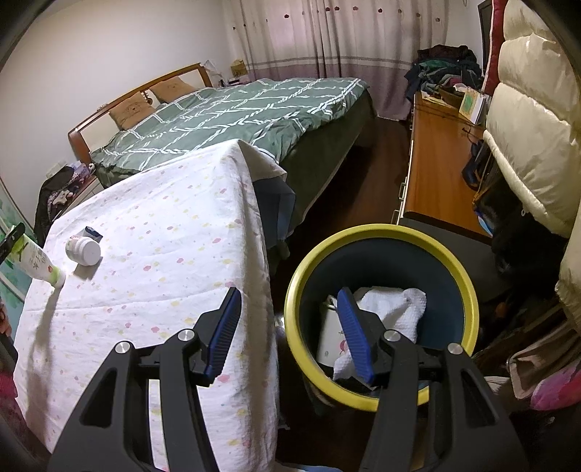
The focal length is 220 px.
In camera coordinates, the spot at (248, 293) has a depth of 22 cm.
Along the optical axis, the spot at (253, 61) lies beyond the spot at (422, 293) by 214 cm.
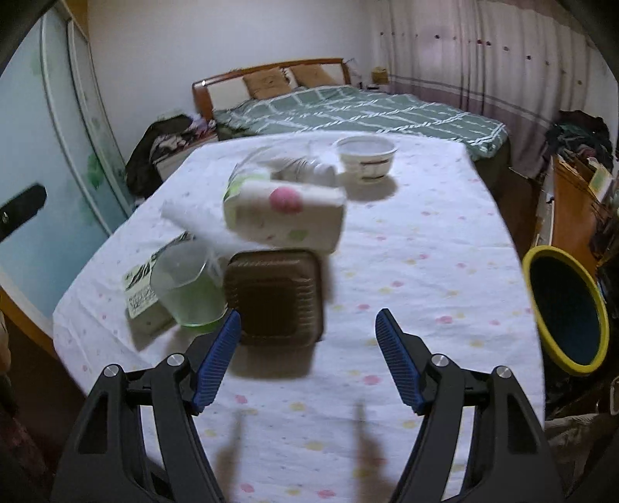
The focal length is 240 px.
In camera coordinates, the spot at (476, 205) has a depth of 26 cm.
Along the optical axis, the spot at (354, 165) lies beyond the spot at (296, 376) by 15 cm.
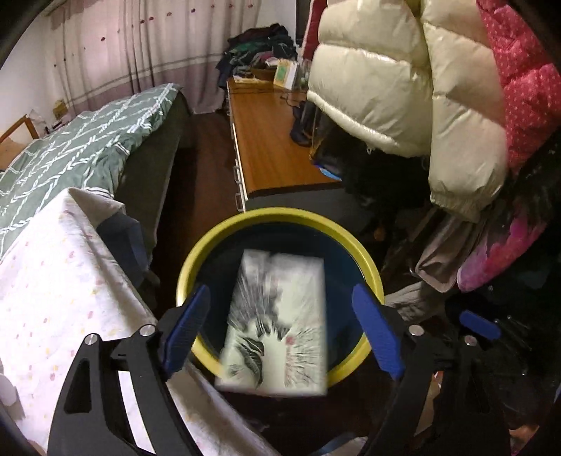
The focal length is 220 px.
In camera coordinates, the spot at (274, 118) has a depth of 83 cm.
Along the optical axis, the spot at (163, 232) lies beyond the spot at (204, 361) by 100 cm.
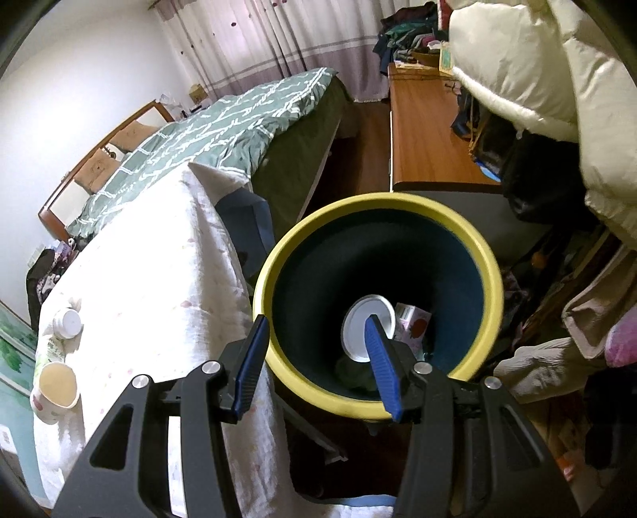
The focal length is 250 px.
In camera coordinates, the spot at (443, 377) has a depth of 7 cm.
Along the optical axis, the spot at (300, 53) lies beyond the spot at (425, 326) by 161 cm.
